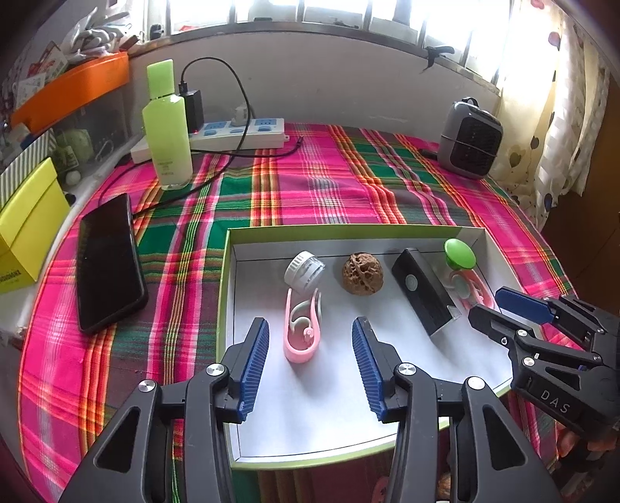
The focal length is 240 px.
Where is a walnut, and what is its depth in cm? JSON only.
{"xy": [362, 273], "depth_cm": 15.8}
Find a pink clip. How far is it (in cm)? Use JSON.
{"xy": [300, 346], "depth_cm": 13.8}
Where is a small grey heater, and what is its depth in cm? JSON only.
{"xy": [470, 142], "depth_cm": 29.5}
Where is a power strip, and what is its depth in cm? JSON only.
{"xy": [266, 133], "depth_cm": 30.0}
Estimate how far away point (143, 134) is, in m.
0.39
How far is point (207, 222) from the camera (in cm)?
20.9
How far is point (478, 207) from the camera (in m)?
0.29
